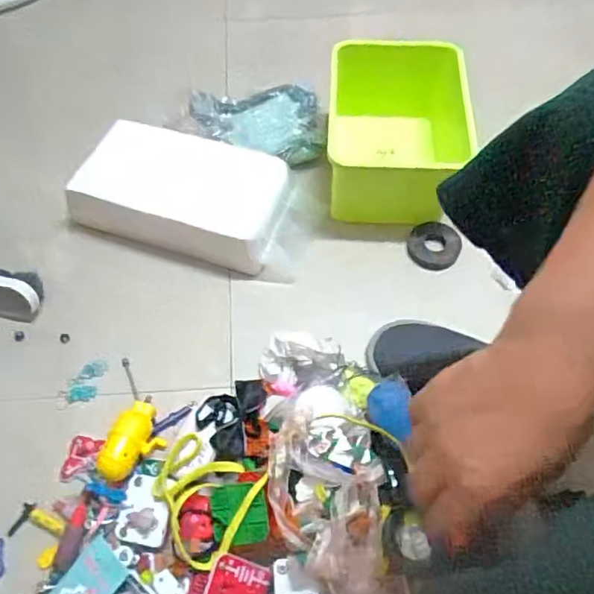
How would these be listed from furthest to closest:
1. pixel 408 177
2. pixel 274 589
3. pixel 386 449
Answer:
1. pixel 408 177
2. pixel 386 449
3. pixel 274 589

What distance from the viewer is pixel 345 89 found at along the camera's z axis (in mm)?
936

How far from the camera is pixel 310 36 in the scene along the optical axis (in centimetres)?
124.2

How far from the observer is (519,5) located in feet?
3.324

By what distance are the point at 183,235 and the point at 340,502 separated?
434 mm

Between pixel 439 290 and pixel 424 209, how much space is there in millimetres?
121

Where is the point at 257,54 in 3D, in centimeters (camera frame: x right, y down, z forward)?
(-9.7, -58.1, 127.7)

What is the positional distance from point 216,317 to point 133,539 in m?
0.341

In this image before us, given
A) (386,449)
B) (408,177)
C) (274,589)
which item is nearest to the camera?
(274,589)

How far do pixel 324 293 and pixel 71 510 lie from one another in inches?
17.59

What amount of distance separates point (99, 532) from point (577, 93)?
0.632 meters

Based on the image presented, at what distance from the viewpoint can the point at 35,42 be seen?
119.8 centimetres

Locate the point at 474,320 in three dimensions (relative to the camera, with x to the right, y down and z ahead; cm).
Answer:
(24.5, 3.3, 77.1)

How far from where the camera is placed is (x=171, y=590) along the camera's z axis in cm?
56.6

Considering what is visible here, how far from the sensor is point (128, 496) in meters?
0.611

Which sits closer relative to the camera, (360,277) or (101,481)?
(101,481)

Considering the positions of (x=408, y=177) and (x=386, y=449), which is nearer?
(x=386, y=449)

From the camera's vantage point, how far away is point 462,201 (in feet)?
1.570

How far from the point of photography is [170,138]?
0.839 m

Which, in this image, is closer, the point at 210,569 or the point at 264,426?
the point at 210,569

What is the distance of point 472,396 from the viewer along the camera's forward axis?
0.312 meters

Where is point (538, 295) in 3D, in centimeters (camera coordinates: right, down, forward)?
(13.0, -0.1, 30.3)

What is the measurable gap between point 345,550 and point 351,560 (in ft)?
0.040
